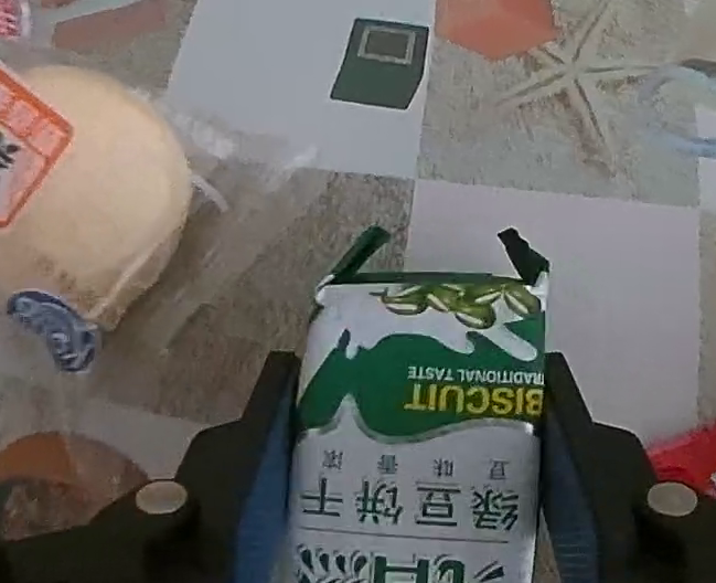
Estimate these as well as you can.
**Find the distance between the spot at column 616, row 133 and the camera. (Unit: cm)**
From the viewpoint of this photo, the spot at column 616, row 133 is 14.8 cm away.

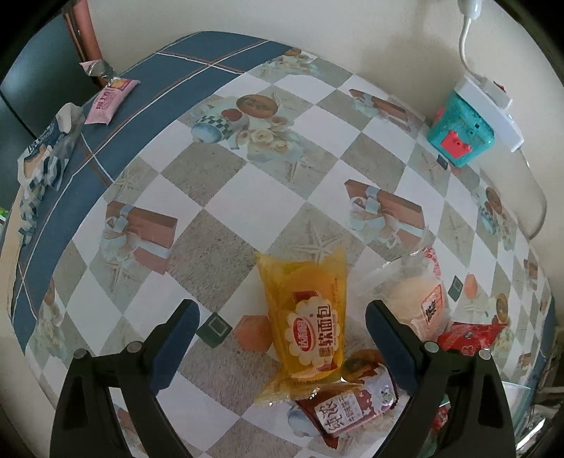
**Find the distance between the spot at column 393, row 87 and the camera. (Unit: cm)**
From the viewpoint of this photo, the spot at column 393, row 87 is 24.9 cm away.

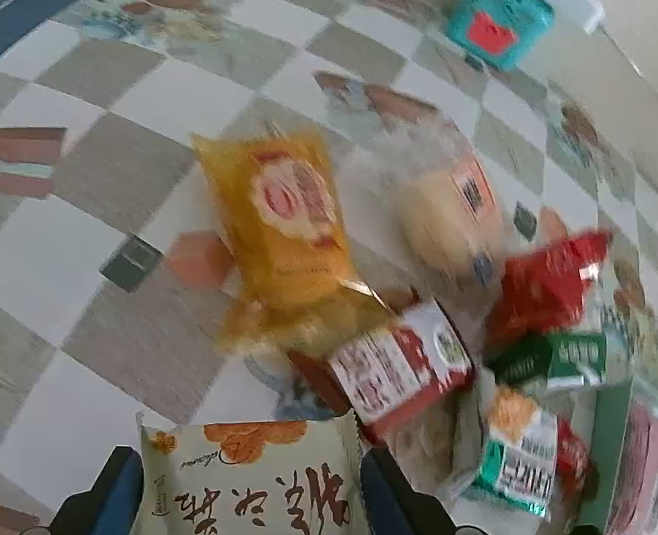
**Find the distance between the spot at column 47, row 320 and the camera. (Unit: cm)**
From the viewpoint of this photo, the spot at column 47, row 320 is 15.6 cm away.

